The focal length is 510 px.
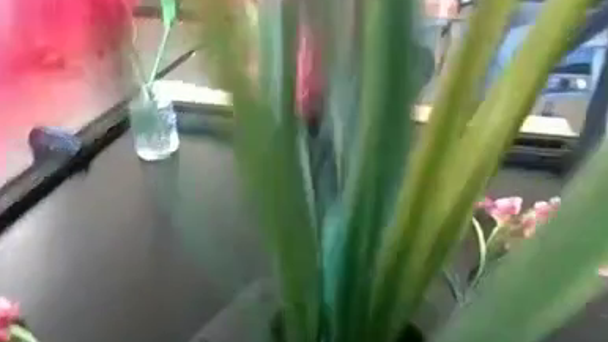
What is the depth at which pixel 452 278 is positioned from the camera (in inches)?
20.82

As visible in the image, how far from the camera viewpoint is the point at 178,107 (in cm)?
90.6

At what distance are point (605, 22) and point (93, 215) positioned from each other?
677 mm

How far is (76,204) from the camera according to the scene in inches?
26.19

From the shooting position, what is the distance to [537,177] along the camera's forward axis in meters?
0.72

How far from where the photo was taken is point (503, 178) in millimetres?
718

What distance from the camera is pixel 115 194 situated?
2.247 feet

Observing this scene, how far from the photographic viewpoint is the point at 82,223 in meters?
0.63

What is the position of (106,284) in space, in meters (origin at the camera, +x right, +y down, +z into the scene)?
(-0.211, 0.121, 0.528)

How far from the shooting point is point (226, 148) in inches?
31.66

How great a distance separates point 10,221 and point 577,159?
77.0 centimetres

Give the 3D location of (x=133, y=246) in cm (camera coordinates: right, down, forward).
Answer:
(-20.0, 8.9, 58.6)

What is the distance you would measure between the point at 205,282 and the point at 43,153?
0.41m

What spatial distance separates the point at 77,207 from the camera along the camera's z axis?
658 millimetres

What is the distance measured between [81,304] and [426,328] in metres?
0.50

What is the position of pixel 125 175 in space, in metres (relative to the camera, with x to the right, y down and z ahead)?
(-0.258, 0.007, 0.728)
